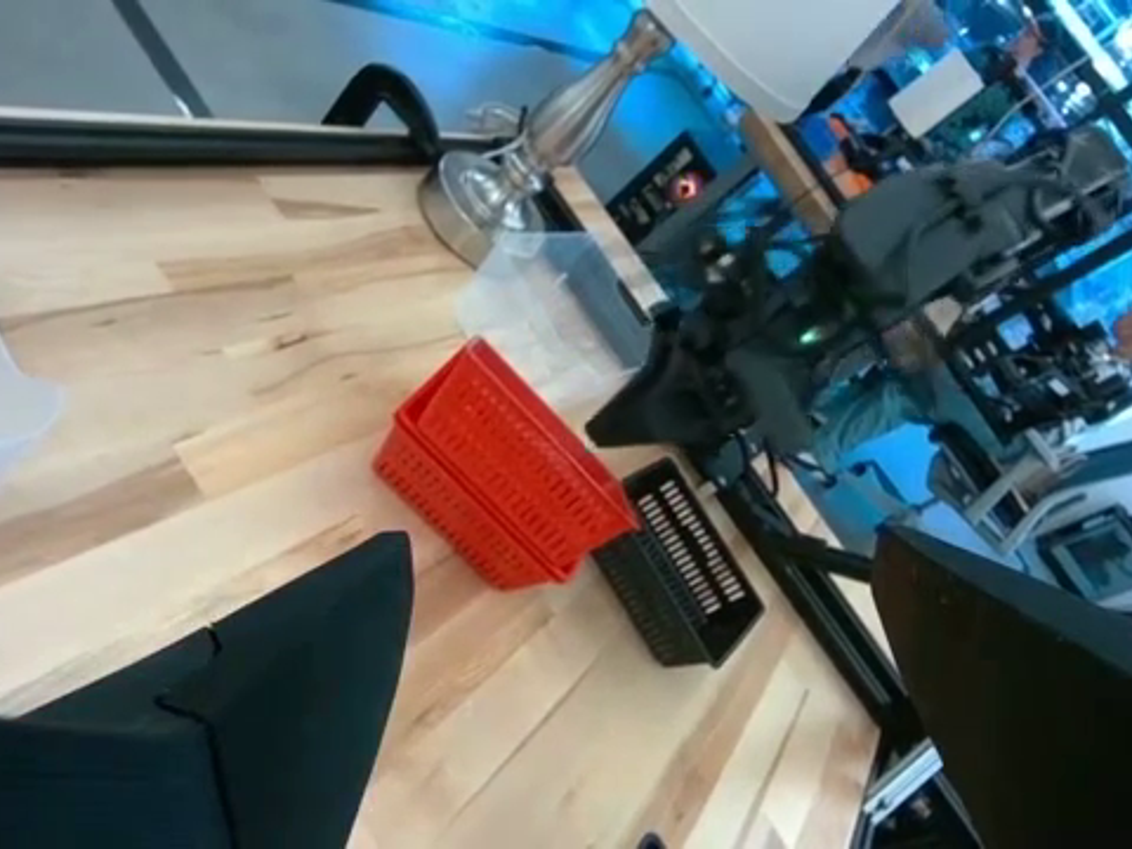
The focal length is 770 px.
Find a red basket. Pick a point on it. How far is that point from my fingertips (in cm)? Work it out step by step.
Where the fingertips would meet: at (644, 565), depth ≈ 11.0 cm
Red basket: at (510, 458), depth ≈ 46.1 cm
Forward = object depth - fingertip depth = 46.1 - 11.0 = 35.1 cm
Right of the fingertips ≈ -4.8 cm
Down from the fingertips ≈ -0.3 cm
Distance = √(forward² + right² + down²) = √(35.1² + (-4.8)² + (-0.3)²) = 35.4 cm
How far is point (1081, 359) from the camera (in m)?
2.265
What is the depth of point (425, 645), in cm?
46.4
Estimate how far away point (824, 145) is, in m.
2.218
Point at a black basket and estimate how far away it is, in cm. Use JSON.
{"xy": [673, 611], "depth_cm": 57.5}
